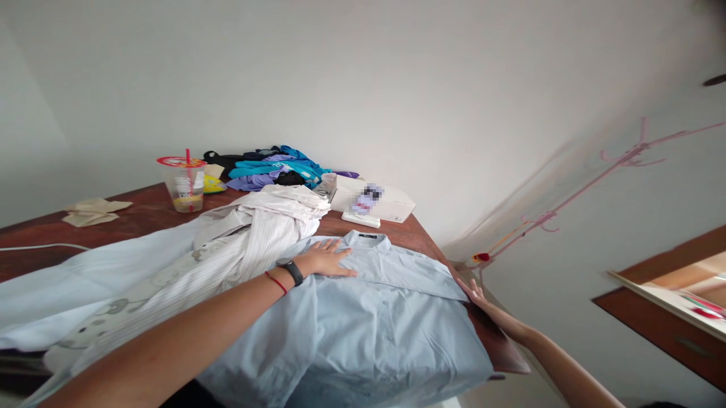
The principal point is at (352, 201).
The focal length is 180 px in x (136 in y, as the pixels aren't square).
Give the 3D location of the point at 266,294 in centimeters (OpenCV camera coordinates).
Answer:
(-13.1, 18.9, 26.8)

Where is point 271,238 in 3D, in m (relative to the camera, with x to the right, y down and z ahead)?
(-0.176, 0.108, 0.387)

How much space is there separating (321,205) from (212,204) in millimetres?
345

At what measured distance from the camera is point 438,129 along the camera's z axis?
1055 mm

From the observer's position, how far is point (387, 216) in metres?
0.73

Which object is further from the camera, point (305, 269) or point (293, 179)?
point (293, 179)

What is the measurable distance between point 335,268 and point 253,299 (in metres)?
0.17

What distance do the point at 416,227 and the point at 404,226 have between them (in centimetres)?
5.9

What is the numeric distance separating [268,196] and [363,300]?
401 mm

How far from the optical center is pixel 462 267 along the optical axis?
1.74 m

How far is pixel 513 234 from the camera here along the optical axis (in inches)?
48.75

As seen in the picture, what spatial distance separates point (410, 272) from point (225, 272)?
1.403 ft

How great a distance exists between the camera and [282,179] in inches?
27.96

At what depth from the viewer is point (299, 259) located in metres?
0.32

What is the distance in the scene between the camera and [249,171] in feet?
2.29

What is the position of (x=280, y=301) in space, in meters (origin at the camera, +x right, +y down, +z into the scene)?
(-0.121, 0.225, 0.300)

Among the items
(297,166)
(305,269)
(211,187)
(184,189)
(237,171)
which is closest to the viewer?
(305,269)

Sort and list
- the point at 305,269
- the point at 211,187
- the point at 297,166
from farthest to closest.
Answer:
the point at 297,166
the point at 211,187
the point at 305,269

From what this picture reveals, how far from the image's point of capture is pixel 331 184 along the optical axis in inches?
31.65

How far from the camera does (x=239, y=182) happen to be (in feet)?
2.19

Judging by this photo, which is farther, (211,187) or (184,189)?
(211,187)

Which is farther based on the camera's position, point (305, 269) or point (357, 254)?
point (357, 254)

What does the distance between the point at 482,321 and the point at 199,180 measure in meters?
0.81
